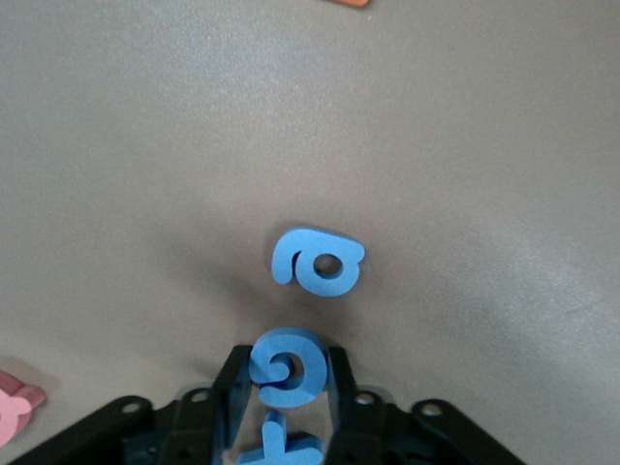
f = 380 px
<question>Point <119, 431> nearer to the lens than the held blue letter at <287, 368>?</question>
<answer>Yep.</answer>
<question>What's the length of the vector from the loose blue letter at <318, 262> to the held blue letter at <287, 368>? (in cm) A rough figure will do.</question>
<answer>Estimated: 4 centimetres.</answer>
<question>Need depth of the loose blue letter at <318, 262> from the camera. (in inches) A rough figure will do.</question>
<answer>It's about 6 inches away.</answer>
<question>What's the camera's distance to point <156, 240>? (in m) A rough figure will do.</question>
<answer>It's 0.15 metres away.</answer>
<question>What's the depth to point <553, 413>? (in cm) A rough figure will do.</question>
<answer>About 16 centimetres.</answer>
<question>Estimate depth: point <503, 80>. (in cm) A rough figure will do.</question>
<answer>It's about 14 centimetres away.</answer>
